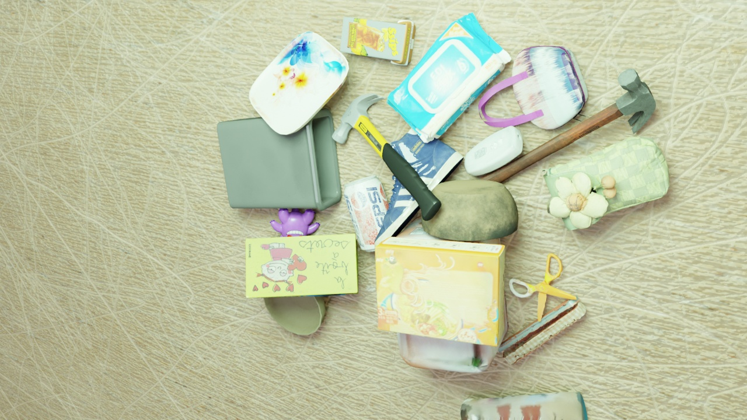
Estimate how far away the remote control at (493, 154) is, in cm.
92.7
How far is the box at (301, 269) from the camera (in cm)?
107.4
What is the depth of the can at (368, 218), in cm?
104.4
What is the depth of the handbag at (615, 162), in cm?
84.8
